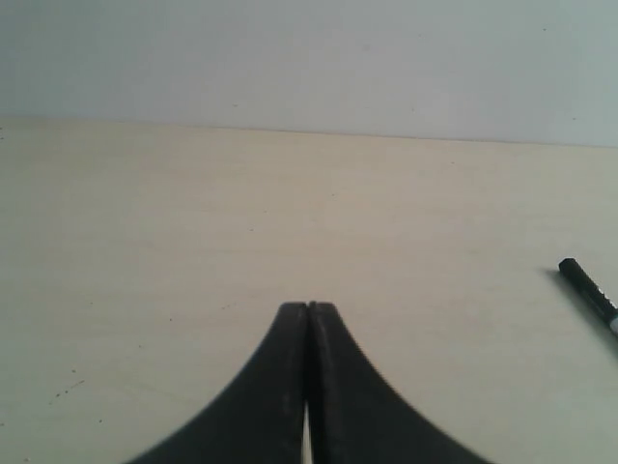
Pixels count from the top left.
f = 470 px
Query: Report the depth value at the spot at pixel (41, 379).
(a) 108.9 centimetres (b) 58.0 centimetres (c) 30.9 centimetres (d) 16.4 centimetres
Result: c
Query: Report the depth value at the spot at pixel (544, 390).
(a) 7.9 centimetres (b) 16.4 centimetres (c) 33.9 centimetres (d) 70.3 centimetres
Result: c
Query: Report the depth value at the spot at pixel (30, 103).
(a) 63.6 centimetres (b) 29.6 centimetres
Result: a
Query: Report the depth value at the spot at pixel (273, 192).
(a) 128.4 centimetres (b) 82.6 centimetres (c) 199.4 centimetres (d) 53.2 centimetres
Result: d
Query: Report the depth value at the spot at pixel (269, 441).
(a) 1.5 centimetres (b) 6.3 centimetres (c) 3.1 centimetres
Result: b
